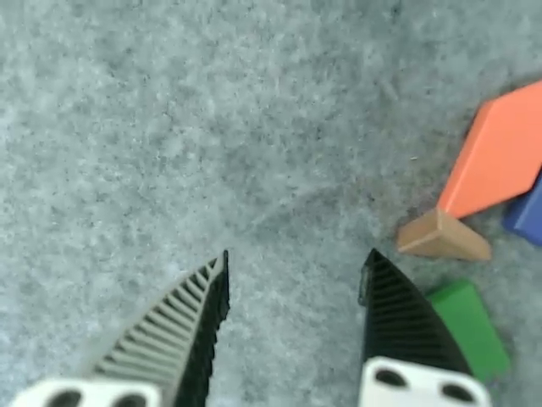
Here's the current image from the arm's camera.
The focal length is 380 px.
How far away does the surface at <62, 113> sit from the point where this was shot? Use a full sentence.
Looking through the camera, the surface at <62, 113> is about 13.8 cm away.

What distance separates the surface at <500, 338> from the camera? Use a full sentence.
Relative to the camera, the surface at <500, 338> sits at a depth of 14.5 cm.

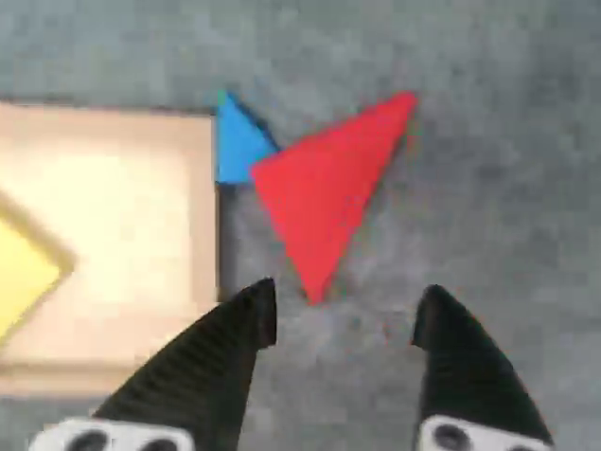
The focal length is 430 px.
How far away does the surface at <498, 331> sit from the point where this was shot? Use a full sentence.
Looking through the camera, the surface at <498, 331> is about 21.5 cm away.

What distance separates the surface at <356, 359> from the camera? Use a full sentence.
Relative to the camera, the surface at <356, 359> sits at a depth of 21.5 cm.

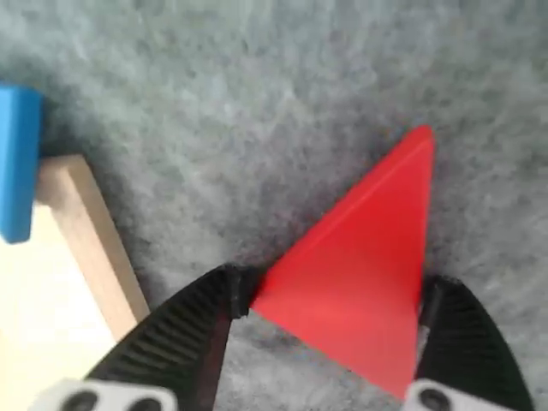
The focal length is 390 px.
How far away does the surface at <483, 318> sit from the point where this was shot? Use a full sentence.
Looking through the camera, the surface at <483, 318> is about 9.4 cm away.

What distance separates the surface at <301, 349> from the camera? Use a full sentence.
Relative to the camera, the surface at <301, 349> sits at a depth of 12.9 cm.

